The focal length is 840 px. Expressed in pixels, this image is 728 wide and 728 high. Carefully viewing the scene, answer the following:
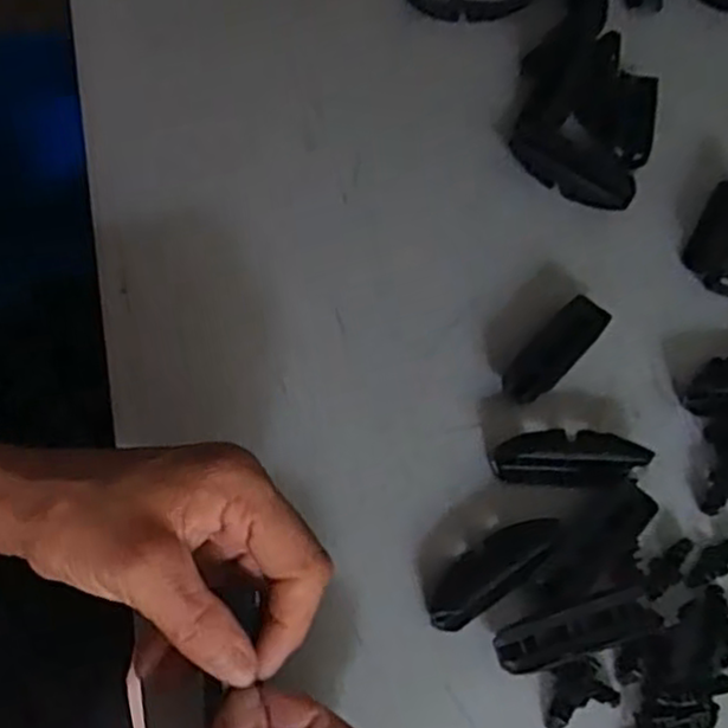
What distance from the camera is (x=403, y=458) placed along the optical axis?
40.6 cm

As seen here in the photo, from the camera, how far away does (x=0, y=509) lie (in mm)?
265

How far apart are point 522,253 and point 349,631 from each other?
22.7 centimetres

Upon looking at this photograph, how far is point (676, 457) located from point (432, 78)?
260mm

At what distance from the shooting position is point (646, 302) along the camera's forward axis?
1.554 feet

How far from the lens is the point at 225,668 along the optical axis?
0.268 metres

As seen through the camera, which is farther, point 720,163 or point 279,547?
point 720,163

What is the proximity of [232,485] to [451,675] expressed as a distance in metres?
0.150

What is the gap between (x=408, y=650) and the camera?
359 millimetres

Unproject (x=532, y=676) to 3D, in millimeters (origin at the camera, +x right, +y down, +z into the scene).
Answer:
(72, 134, 361)

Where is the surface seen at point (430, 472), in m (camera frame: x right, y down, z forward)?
(0.031, 0.053, 0.405)

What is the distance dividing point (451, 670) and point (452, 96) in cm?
33.1

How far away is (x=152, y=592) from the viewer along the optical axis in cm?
25.7

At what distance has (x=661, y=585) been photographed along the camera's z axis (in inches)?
15.46

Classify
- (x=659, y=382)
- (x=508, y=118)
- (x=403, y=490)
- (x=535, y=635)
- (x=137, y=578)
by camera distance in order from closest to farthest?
(x=137, y=578) → (x=535, y=635) → (x=403, y=490) → (x=659, y=382) → (x=508, y=118)

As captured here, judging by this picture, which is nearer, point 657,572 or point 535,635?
point 535,635

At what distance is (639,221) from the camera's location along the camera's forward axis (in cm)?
49.1

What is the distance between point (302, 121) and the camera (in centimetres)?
50.7

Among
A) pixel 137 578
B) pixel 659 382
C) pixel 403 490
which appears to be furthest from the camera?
pixel 659 382

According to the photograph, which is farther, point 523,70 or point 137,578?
point 523,70

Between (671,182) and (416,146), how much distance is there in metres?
0.142

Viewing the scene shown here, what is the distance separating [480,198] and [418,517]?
19.3 centimetres

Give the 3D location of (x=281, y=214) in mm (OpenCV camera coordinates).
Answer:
(-46, -80, 467)
